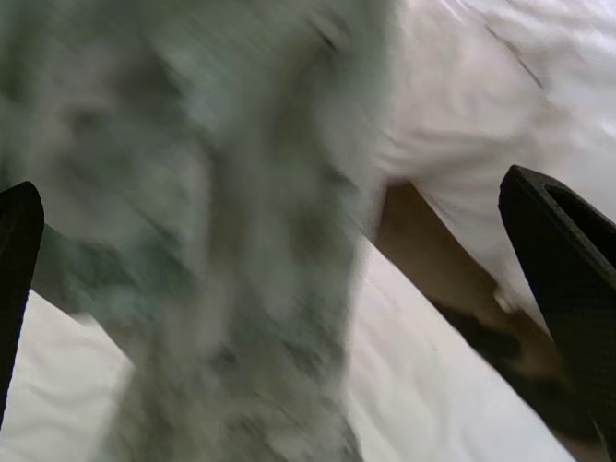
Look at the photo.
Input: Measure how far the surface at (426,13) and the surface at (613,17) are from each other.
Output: about 12.2 inches
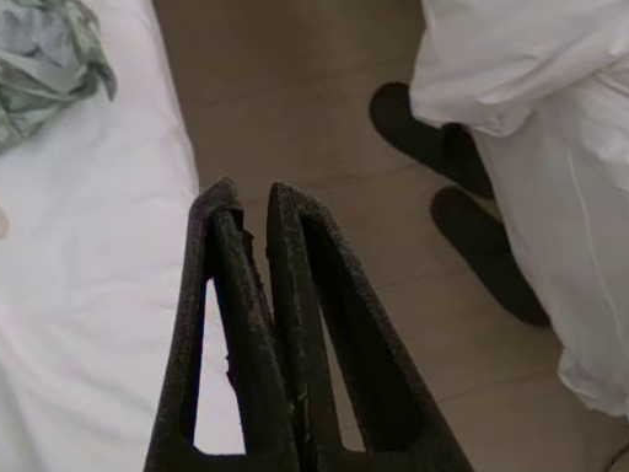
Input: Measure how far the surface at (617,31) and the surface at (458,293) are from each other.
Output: about 23.8 inches
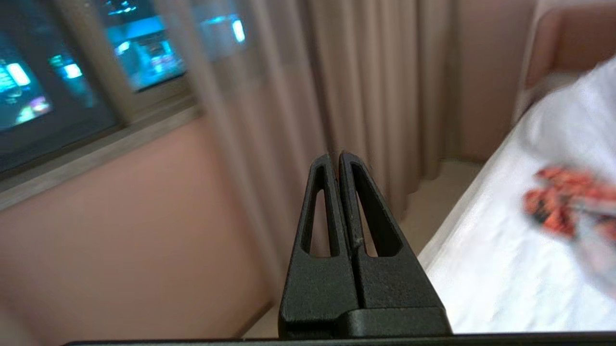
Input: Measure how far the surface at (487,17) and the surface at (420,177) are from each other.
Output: about 40.6 inches
